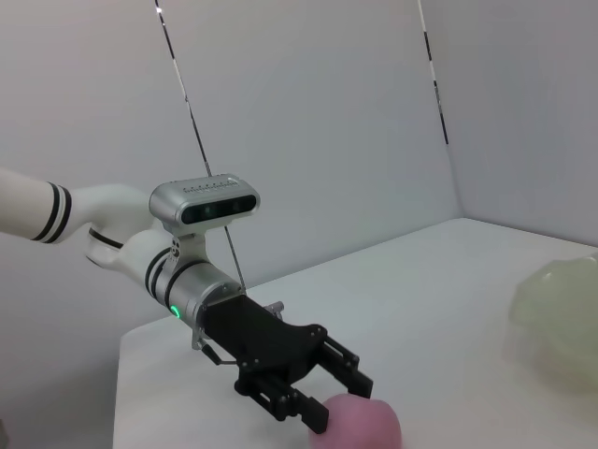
Q: Distance, the peach @ <360, 423> to the surface at <322, 198>? Measure in millimeters.
A: 568
Q: In this picture, how far from the camera is the peach @ <360, 423>? Measure in millimeters.
A: 403
Q: The surface at <405, 291> and the surface at <490, 398>: which one is nearer to the camera?
A: surface at <490, 398>
Q: What distance is there between the surface at <405, 291> and the surface at <509, 219>? Measure in millimeters.
A: 257
Q: Camera-to-surface at <82, 180> range? Measure in millimeters.
A: 835
Q: does the surface at <322, 198> sit further than 400 mm away from the lens
Return a boolean.
A: True
Q: I want to know how far the surface at <509, 219> is from the camera. Measure in millimeters.
A: 881
